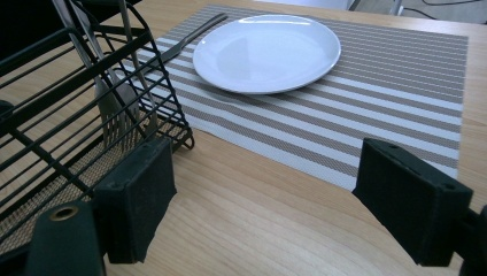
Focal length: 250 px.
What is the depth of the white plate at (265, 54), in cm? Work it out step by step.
True span ≈ 19.6 cm
Edge pixels: (193, 54), (339, 54)
Span in pixels = 339 − 193 = 146 px
Distance from the camera = focal length × true span ÷ span in pixels = 250 × 19.6 ÷ 146 = 33.6 cm
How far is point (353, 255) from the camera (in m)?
0.178
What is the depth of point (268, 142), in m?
0.256
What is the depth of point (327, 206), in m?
0.204
